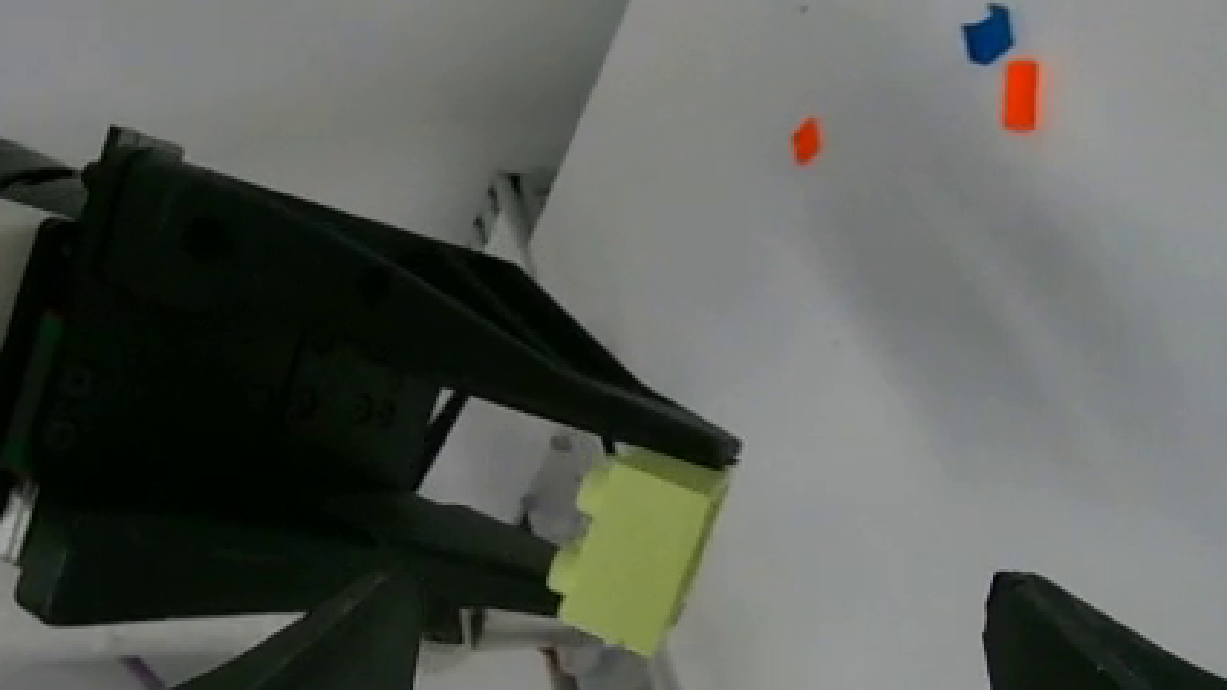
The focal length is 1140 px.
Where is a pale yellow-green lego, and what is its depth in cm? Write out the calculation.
Location: (622, 578)
Opposite edges: (590, 528), (696, 567)
Span in the image = sqrt((696 - 590)**2 + (567 - 528)**2) = 113 px
Actual span ~ 2.0 cm
Depth = focal length * actual span / span in the image = 1140 * 2.0 / 113 = 20.2 cm
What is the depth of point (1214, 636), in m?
0.34
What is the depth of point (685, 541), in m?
0.20
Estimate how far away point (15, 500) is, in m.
0.20
